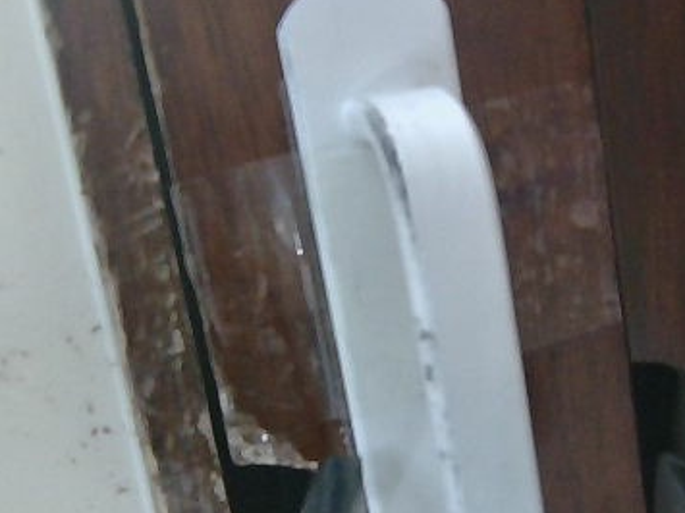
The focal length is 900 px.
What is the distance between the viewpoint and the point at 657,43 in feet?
0.56

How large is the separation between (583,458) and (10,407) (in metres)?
0.11

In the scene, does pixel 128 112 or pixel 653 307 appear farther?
pixel 653 307

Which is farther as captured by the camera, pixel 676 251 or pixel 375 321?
pixel 676 251

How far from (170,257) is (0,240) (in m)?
0.03

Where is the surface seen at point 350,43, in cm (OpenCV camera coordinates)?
(0.1, -3.6, 15.2)

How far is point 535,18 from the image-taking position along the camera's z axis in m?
0.16

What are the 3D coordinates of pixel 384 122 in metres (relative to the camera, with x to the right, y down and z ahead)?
(0.006, -0.019, 0.131)

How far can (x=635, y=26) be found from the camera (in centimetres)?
16.8

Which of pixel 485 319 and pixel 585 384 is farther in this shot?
pixel 585 384

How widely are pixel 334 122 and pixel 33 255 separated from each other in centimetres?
5.5

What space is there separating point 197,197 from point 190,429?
0.132 feet

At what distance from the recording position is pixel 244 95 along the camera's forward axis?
15.6cm

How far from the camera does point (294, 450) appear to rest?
0.541 feet

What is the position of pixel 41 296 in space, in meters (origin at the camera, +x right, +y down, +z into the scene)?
(-0.050, 0.007, 0.159)

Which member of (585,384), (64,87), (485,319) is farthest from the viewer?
(585,384)

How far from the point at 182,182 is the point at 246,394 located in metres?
0.04

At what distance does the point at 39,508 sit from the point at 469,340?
85mm

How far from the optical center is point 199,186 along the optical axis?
0.16 meters

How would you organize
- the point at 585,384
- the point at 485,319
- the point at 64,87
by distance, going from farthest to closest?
1. the point at 585,384
2. the point at 64,87
3. the point at 485,319

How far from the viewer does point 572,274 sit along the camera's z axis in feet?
0.56

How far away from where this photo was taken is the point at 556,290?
6.71 inches

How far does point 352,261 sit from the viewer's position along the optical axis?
15.4cm
